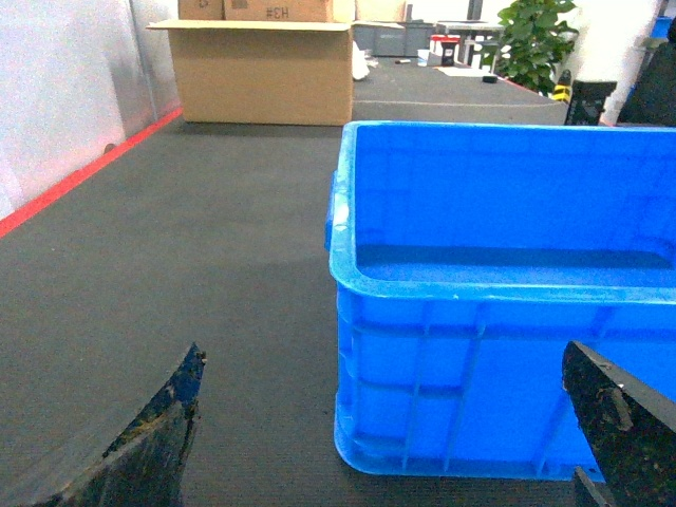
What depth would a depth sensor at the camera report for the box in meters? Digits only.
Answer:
0.217
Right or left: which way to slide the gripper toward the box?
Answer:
right
